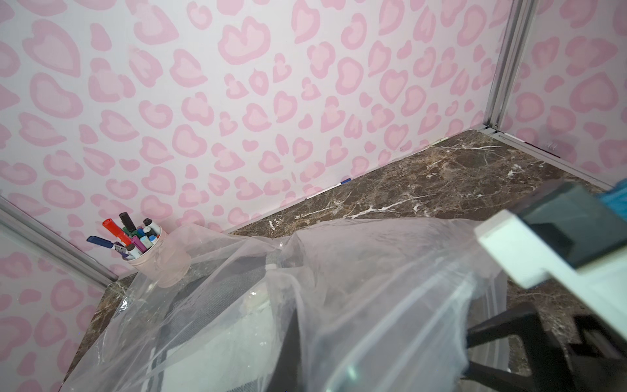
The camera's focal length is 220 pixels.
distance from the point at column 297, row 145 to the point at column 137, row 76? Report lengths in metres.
0.343
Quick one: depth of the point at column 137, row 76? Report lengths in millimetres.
412
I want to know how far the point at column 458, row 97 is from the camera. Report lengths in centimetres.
59.4
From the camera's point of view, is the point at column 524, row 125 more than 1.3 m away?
No
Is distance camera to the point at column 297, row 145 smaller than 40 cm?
No
